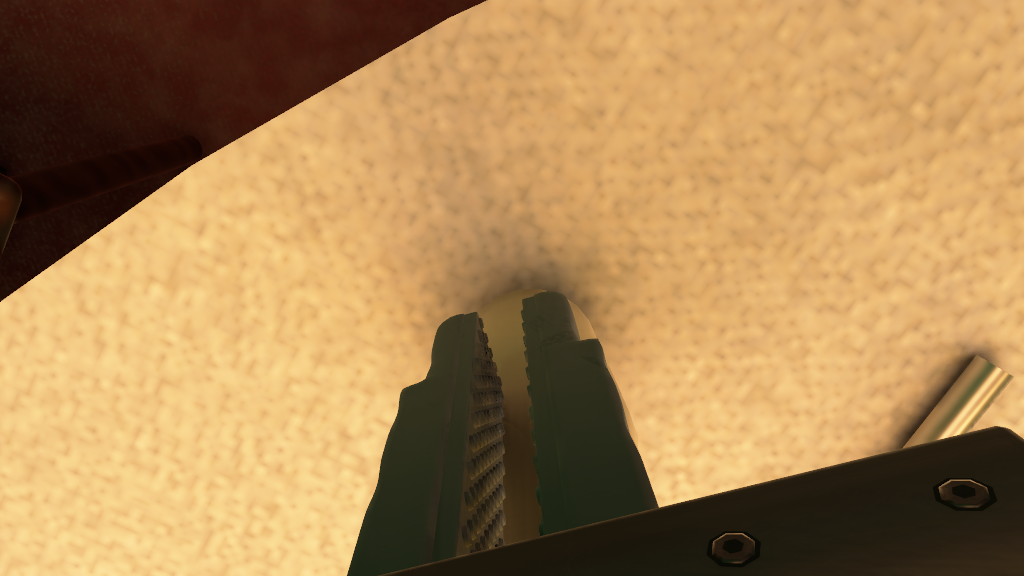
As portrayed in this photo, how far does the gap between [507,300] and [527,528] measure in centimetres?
11.6

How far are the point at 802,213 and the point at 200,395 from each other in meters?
0.236

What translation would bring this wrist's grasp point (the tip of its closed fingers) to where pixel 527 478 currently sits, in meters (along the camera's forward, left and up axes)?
(-0.023, -0.004, -0.028)

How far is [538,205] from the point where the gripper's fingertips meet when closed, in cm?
8.4

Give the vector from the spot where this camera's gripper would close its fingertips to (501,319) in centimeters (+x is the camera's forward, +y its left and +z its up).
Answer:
(5.4, 0.3, 0.4)

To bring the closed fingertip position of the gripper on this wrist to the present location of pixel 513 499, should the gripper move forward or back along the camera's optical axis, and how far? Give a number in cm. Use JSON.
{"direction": "back", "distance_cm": 2.7}

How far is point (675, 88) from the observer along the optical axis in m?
0.244

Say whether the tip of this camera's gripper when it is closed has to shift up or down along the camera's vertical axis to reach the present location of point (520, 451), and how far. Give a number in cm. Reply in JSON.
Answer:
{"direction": "down", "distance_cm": 2.4}

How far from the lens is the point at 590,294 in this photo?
0.873ft

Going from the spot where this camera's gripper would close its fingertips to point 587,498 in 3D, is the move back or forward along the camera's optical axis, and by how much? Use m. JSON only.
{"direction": "back", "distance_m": 0.091}

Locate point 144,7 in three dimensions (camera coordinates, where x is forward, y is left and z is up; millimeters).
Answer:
(923, 474, 362)

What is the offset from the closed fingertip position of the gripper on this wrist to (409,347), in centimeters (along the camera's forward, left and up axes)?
(8.6, 3.9, -0.8)

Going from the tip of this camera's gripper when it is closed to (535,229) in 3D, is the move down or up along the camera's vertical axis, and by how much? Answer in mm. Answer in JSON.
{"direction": "up", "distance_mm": 36}

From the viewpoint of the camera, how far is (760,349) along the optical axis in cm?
27.4

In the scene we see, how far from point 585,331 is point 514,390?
0.056 metres

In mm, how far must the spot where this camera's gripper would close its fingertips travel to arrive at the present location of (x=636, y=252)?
93

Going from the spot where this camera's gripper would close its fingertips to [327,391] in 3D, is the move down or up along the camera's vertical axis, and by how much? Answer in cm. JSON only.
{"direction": "down", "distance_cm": 2.5}

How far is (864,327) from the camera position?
272 mm

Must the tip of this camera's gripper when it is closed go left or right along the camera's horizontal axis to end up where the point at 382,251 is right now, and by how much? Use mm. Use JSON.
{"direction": "left", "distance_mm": 47}

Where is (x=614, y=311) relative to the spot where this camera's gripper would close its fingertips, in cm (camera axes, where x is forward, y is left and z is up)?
(8.3, -3.8, 0.6)
